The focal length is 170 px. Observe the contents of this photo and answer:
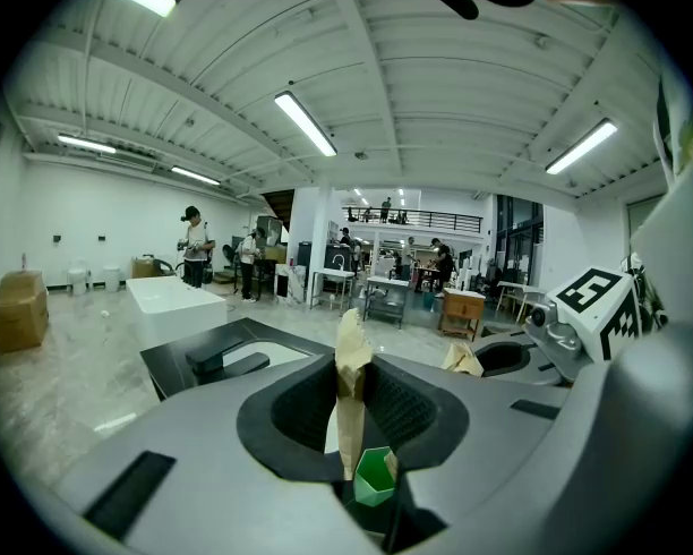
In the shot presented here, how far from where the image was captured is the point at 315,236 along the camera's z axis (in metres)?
3.685

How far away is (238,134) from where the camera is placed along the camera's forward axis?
2.147m

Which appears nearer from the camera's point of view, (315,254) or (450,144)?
(450,144)

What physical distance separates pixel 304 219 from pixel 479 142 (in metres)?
4.111

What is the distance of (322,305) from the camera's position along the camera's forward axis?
12.340ft

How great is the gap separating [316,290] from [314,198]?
2.593 meters

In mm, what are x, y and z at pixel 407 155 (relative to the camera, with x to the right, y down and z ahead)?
(1106, -2226, 2630)

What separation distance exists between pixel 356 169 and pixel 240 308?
3777 mm

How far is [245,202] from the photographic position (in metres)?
4.950

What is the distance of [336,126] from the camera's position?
2074mm

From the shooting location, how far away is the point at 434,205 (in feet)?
18.167

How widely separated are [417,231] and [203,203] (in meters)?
6.605

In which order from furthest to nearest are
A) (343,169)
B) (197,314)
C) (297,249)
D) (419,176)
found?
(297,249) > (343,169) > (419,176) > (197,314)

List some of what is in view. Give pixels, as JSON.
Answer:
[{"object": "brown paper wrapper", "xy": [351, 391]}]

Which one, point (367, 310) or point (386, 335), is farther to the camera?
point (367, 310)

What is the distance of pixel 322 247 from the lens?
12.055 ft

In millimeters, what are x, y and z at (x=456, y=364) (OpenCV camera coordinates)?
(91, 73, 120)

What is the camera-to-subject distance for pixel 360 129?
211.1 centimetres
